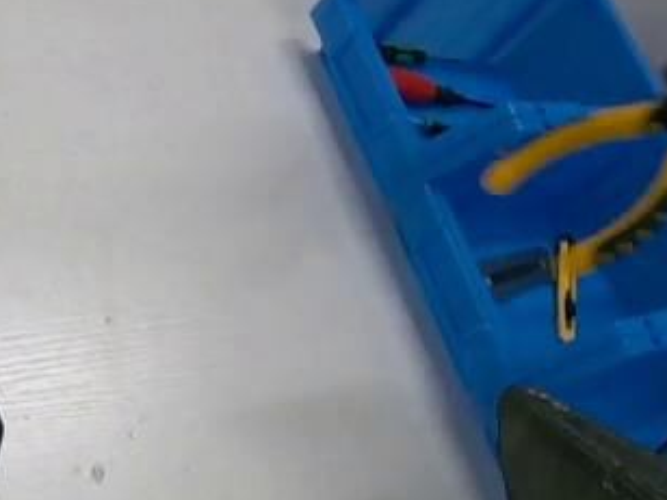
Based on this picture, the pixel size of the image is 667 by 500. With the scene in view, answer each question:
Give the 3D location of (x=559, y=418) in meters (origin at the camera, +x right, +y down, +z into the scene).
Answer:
(0.033, 0.025, 0.125)

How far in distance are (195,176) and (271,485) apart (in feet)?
0.63

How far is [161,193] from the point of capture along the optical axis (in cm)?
49.6

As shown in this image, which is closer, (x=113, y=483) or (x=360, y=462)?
(x=113, y=483)

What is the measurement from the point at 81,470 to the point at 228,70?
0.30m

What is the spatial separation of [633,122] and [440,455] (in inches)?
9.15

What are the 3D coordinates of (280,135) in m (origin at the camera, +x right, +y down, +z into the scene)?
(-0.037, -0.077, 0.577)

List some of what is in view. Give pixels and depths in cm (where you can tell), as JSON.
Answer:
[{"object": "dark screwdriver", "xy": [401, 55]}, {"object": "red-handled screwdriver", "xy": [436, 91], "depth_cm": 67.5}]

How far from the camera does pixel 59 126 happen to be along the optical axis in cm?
47.7

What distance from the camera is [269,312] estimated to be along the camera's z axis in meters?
0.50

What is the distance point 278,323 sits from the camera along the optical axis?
1.633 ft

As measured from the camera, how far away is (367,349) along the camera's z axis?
1.728 ft

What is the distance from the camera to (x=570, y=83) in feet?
2.37

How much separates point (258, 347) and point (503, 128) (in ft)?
0.67

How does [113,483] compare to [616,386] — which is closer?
[113,483]

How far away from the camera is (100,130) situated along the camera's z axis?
19.36 inches

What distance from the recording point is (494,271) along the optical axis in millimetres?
623

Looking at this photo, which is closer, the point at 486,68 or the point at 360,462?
the point at 360,462
